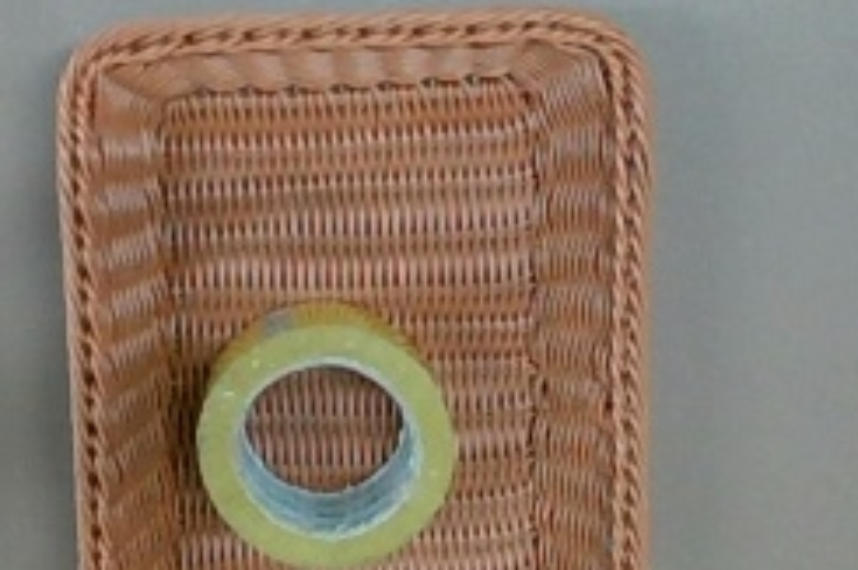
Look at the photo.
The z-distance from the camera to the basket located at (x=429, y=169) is 61 cm.
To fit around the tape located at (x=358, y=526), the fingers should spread 11 cm.
